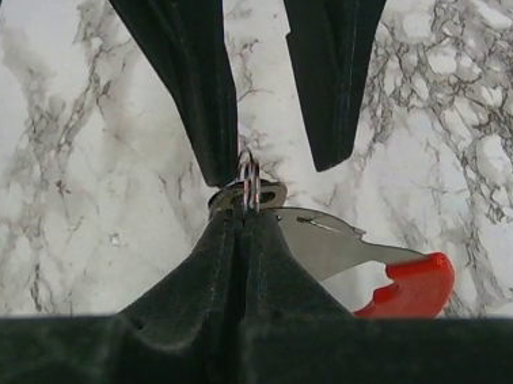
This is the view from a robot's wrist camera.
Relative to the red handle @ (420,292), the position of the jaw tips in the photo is higher.
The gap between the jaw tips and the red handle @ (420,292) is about 7.7 cm.
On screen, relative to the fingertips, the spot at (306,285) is lower.
